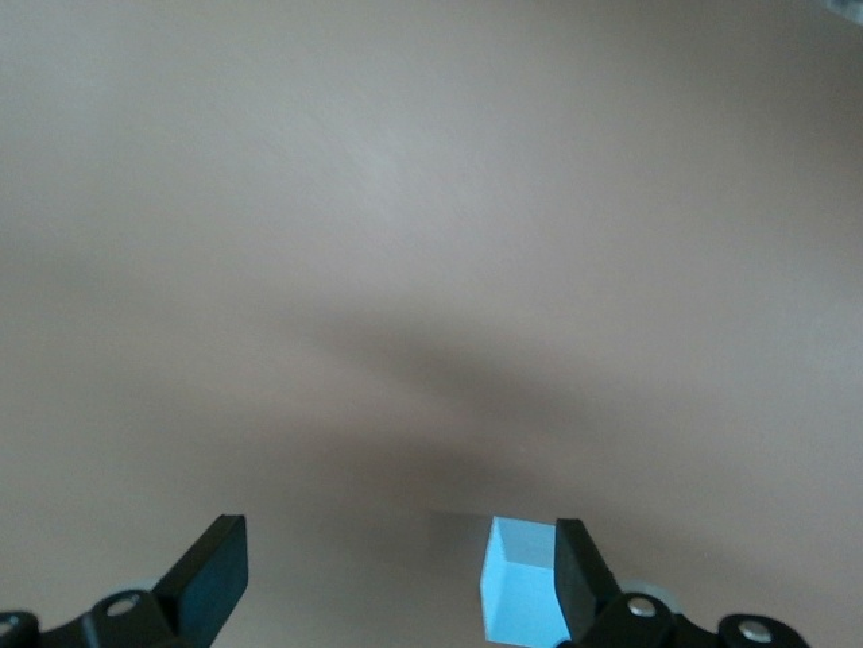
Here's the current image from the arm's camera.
How far would the fingers have to move in a straight line to touch the blue block at pixel (525, 600)?
A: 0.13 m
B: 0.33 m
C: 0.53 m
D: 0.21 m
D
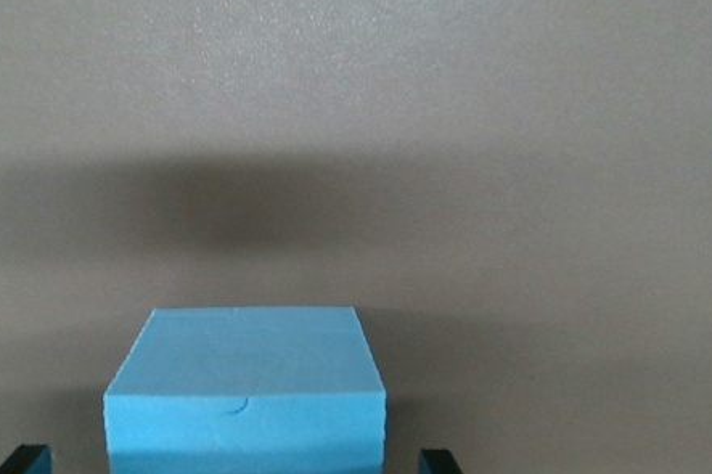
How far would the fingers have to move in a straight line to touch the block at pixel (245, 468)?
0.03 m
